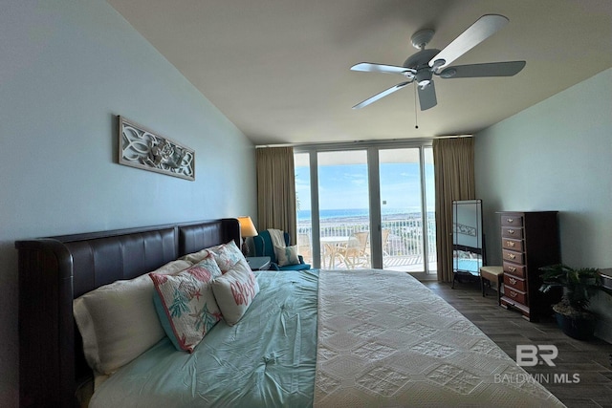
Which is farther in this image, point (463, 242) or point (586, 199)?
point (463, 242)

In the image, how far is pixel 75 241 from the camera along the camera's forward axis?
114 cm

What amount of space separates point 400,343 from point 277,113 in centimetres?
283

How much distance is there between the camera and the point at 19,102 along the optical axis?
3.32ft

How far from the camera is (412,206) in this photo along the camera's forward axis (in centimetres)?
468

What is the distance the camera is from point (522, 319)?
2984mm

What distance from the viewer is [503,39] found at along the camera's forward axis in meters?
1.89

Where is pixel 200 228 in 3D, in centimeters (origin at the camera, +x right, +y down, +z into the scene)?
(-97, 23, 234)

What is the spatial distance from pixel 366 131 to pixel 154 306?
368cm

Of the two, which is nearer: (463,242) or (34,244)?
(34,244)

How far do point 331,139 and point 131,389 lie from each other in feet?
13.5

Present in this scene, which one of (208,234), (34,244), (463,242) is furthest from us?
(463,242)

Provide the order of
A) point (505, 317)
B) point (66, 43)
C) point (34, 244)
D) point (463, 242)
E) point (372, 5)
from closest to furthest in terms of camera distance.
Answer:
point (34, 244) → point (66, 43) → point (372, 5) → point (505, 317) → point (463, 242)

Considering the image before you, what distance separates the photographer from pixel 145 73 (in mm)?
1788

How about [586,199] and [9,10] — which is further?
[586,199]

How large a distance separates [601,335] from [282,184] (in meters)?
4.29

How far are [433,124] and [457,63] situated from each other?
1.80 m

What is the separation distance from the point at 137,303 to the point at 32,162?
730 mm

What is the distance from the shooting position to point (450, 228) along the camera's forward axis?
14.6 ft

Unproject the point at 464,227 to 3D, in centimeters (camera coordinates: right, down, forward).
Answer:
(257, 39, 416)

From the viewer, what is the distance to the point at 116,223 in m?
1.49

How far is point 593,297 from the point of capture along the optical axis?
259 centimetres

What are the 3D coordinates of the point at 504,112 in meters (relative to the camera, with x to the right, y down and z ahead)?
(2.69, -1.24, 3.46)
